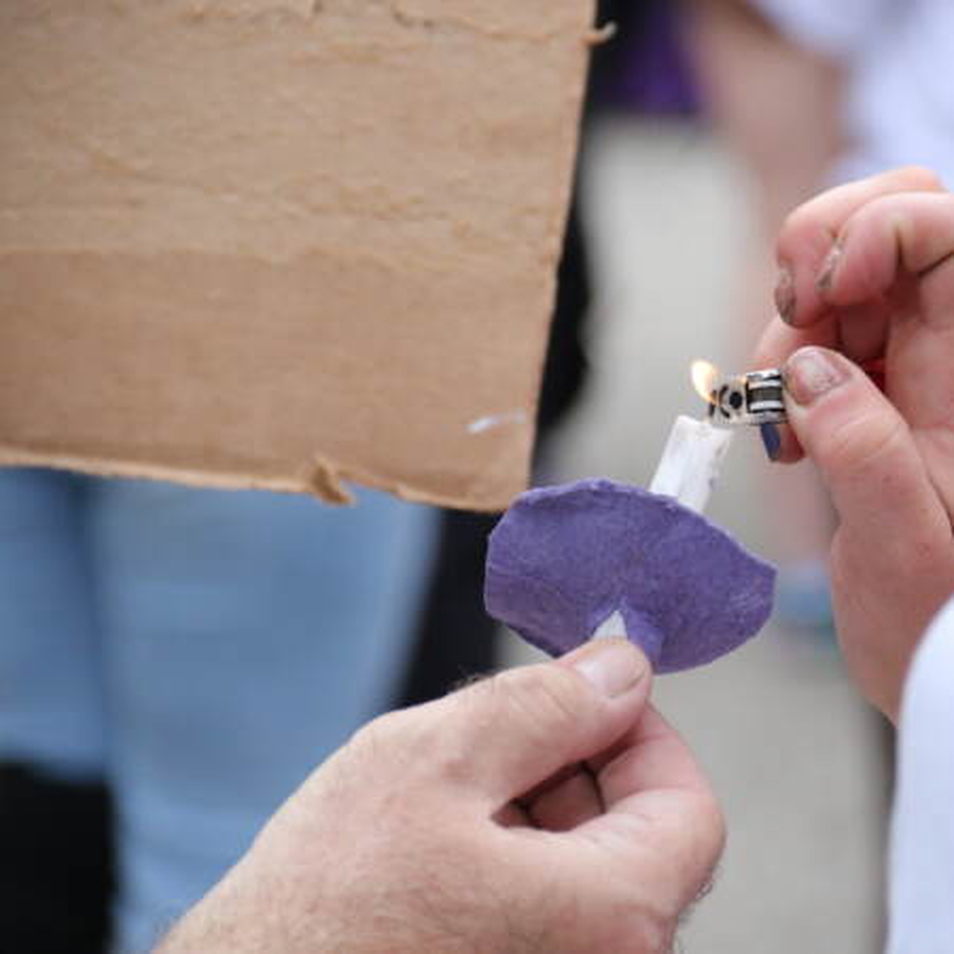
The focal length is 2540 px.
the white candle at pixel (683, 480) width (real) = 0.6 in
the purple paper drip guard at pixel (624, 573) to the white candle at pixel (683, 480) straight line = 1.2 in
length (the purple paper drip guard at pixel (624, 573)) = 3.0 in
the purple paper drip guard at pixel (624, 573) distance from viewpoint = 26.4 in
